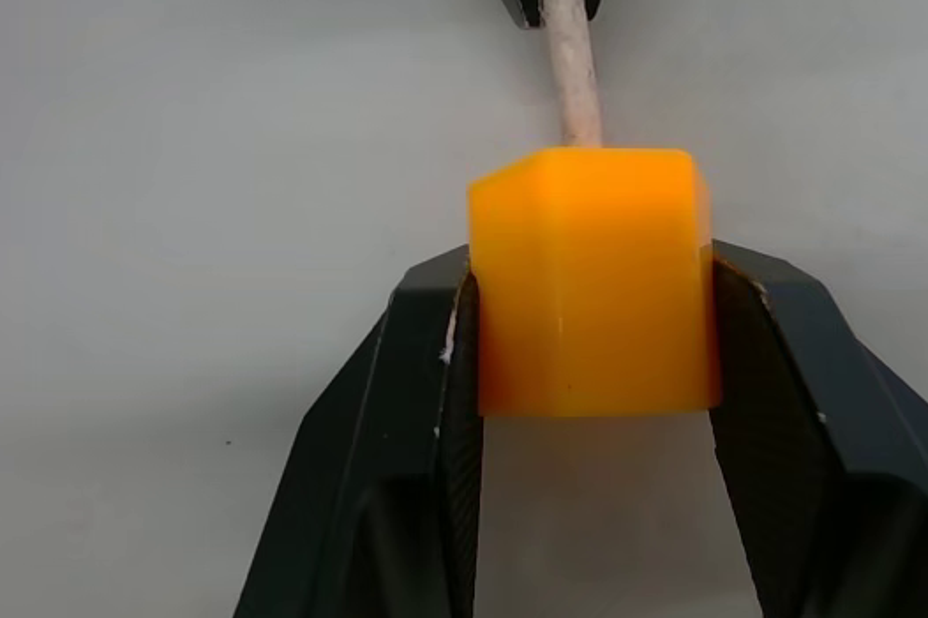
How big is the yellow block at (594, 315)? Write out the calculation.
True size ≈ 2.9 cm
Opposite edges: (585, 148), (600, 413)
Size in pixels = √((600 − 585)² + (413 − 148)²) = 265 px
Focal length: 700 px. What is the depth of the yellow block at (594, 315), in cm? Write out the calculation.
Depth = focal length × true size ÷ size in pixels = 700 × 2.9 ÷ 265 = 7.7 cm
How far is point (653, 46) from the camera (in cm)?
11.2
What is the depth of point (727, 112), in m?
0.110
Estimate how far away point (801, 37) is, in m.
0.115
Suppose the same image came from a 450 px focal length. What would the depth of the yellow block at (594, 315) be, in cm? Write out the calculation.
Depth = focal length × true size ÷ size in pixels = 450 × 2.9 ÷ 265 = 4.9 cm
